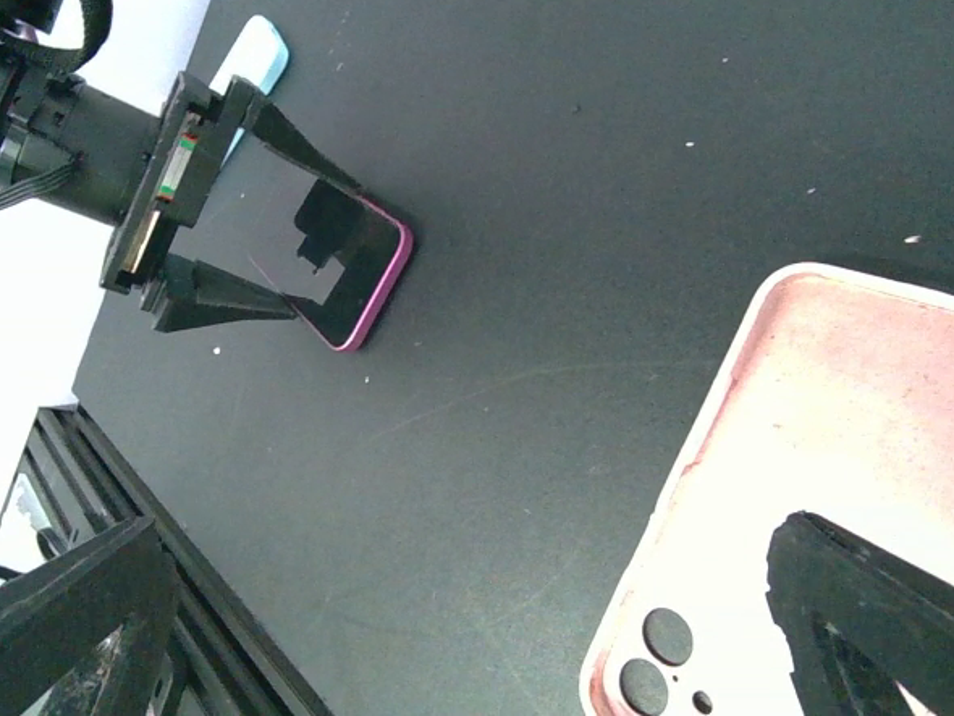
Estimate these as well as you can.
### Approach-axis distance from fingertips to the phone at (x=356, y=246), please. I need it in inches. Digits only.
9.6

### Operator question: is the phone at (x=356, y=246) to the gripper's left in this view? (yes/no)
Yes

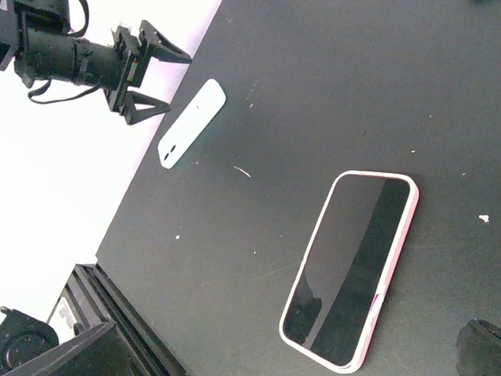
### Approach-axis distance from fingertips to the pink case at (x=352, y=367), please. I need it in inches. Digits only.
4.0

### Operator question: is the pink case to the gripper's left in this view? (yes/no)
No

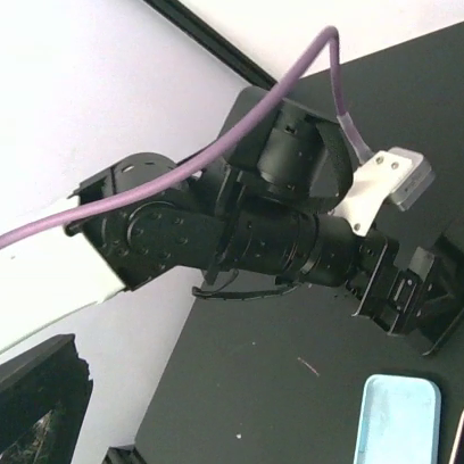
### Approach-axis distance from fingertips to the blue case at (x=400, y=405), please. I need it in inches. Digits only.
8.3

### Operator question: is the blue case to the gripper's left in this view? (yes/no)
No

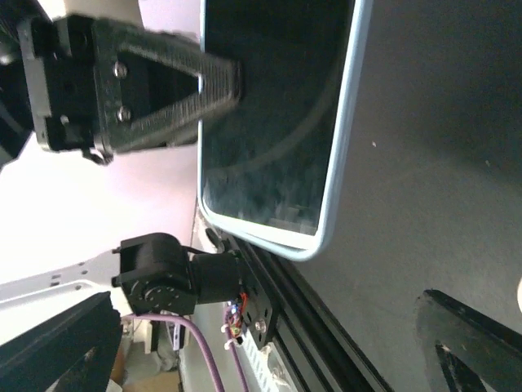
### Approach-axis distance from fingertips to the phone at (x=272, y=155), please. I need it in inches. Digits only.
2.3

